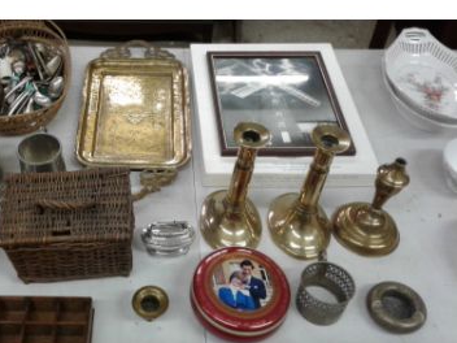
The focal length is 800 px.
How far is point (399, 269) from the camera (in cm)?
142.9
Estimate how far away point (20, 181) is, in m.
1.36
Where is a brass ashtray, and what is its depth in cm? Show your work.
Location: (396, 307)
Opposite edges: (369, 292), (425, 322)
Apparent size = sqrt((425 - 369)^2 + (322 - 292)^2) = 64 px
Physical size: about 10.9 cm
Distance = focal length * physical size / apparent size = 800 * 10.9 / 64 = 136.2 cm
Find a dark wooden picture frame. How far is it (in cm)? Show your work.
Location: (275, 99)
Opposite edges: (210, 82), (343, 116)
Apparent size = sqrt((343 - 210)^2 + (116 - 82)^2) = 137 px
Physical size: about 28.6 cm
Distance = focal length * physical size / apparent size = 800 * 28.6 / 137 = 167.0 cm
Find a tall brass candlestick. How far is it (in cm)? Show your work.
Location: (304, 205)
Opposite edges: (290, 254), (334, 125)
Apparent size = sqrt((334 - 290)^2 + (254 - 125)^2) = 136 px
Physical size: about 24.7 cm
Distance = focal length * physical size / apparent size = 800 * 24.7 / 136 = 145.3 cm
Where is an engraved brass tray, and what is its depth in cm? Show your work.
Location: (135, 111)
Opposite edges: (130, 168), (142, 42)
Apparent size = sqrt((142 - 130)^2 + (168 - 42)^2) = 127 px
Physical size: about 26.3 cm
Distance = focal length * physical size / apparent size = 800 * 26.3 / 127 = 165.7 cm
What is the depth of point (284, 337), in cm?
133.9
